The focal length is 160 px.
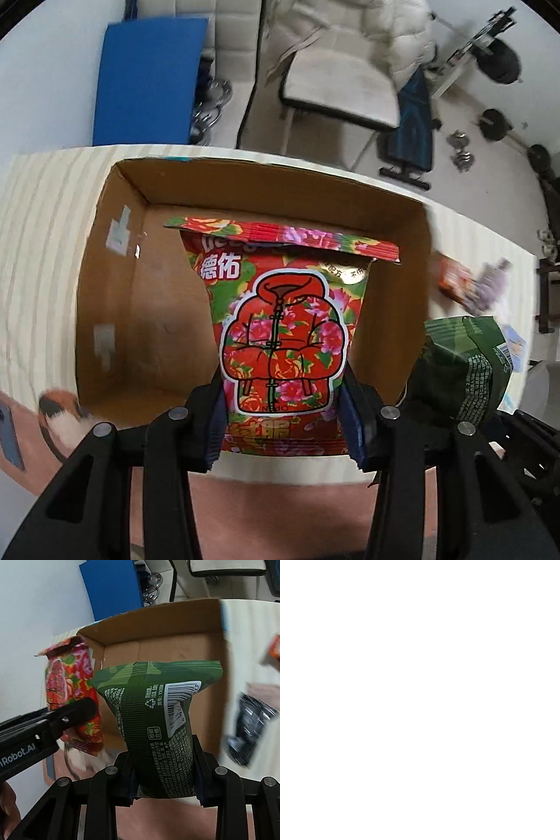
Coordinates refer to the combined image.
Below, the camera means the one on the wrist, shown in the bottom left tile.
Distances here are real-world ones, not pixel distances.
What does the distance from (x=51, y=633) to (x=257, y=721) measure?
84.7 centimetres

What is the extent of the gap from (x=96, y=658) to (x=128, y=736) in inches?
15.39

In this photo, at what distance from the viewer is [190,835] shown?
0.958 ft

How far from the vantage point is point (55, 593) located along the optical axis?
60.9 cm

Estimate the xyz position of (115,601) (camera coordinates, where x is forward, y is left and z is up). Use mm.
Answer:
(759, 146, 518)

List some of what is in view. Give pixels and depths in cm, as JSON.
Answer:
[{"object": "black pack", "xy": [249, 726], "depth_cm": 24.7}, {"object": "green pack", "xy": [158, 718], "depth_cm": 7.1}]

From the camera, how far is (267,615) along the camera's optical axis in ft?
0.764

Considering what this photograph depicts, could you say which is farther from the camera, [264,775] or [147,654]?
[147,654]

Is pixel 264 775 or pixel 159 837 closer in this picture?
pixel 264 775

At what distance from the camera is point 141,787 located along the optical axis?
0.291ft

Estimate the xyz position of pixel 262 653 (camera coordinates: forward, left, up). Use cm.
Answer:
(24.5, -23.2, 9.2)

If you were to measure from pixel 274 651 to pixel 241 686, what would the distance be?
9.4 cm

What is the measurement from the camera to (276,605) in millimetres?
218

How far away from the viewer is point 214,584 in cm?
95.4

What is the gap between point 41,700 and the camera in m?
0.666

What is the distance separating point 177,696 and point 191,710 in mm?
252

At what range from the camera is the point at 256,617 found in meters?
0.247

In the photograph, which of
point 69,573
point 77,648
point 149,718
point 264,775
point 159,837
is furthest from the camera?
point 69,573
